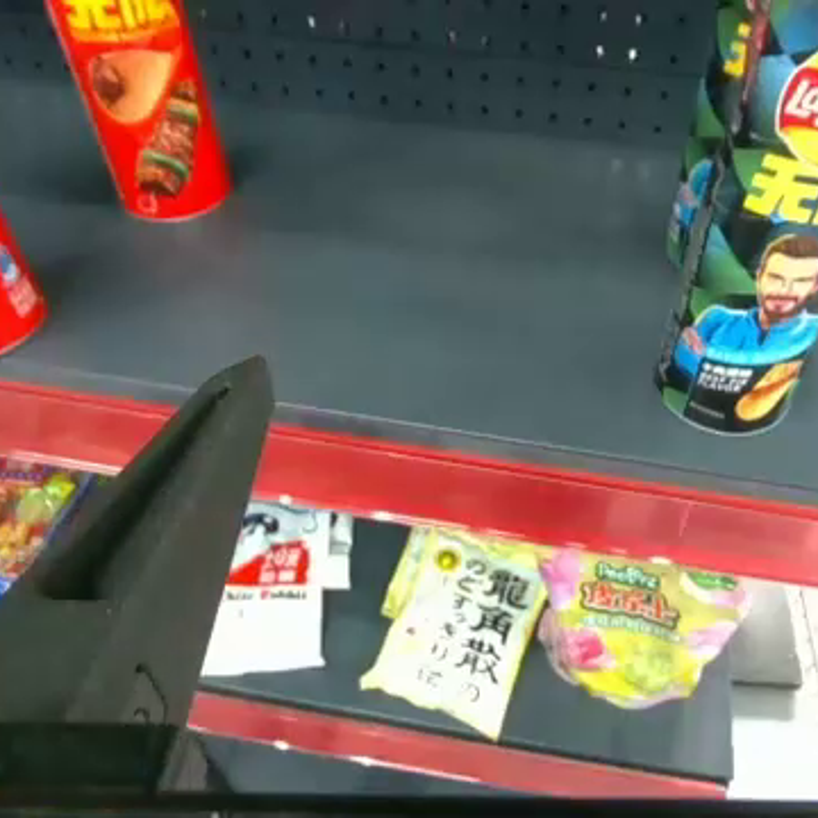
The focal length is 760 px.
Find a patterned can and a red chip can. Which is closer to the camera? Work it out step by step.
Patterned can: pixel (812, 92), depth ≈ 23.5 cm
Red chip can: pixel (126, 42), depth ≈ 38.4 cm
Compare the depths: 23.5 < 38.4
Closer: patterned can
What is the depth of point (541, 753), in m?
0.648
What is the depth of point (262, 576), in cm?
70.9
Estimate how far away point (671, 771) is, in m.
0.639
